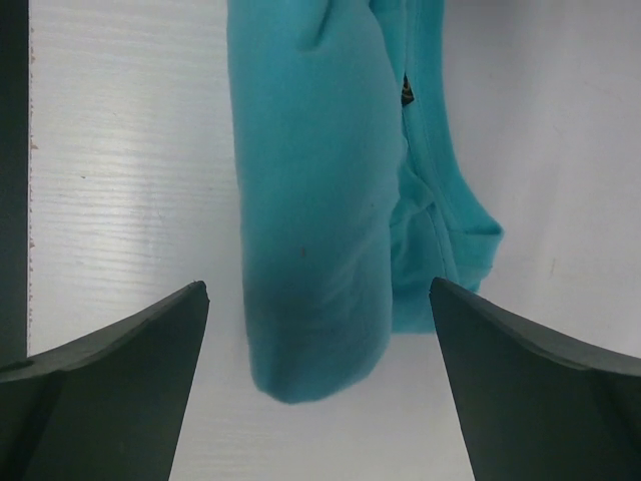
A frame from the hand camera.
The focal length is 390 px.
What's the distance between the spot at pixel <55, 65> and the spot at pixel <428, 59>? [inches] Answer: It comes to 6.6 inches.
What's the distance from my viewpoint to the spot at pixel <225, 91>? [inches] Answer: It's 6.9 inches away.
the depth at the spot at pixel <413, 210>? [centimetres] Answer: The camera is 19.3 centimetres from the spot at pixel <413, 210>.
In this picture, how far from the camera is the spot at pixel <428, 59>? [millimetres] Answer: The camera is 184 millimetres from the spot at pixel <428, 59>.
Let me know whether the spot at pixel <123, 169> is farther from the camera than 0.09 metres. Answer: yes
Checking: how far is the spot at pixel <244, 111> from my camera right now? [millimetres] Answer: 119 millimetres.
